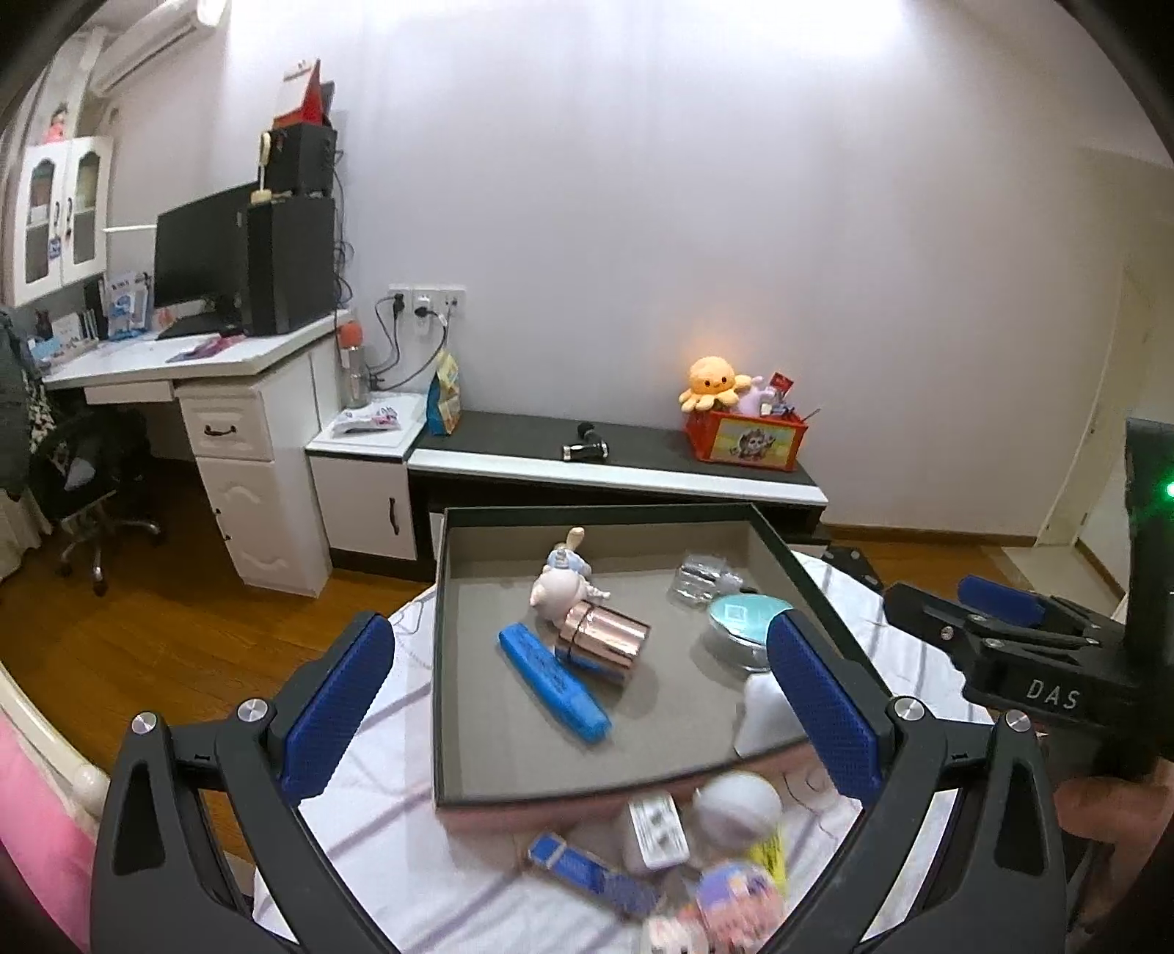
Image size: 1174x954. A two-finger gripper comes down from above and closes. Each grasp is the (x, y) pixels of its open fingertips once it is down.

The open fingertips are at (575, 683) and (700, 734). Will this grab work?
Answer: No

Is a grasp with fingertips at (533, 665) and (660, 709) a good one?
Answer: No

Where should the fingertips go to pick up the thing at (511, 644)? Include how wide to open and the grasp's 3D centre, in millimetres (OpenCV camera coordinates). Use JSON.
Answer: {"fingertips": [[548, 639], [641, 685]], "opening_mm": 70, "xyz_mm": [11, 119, 284]}

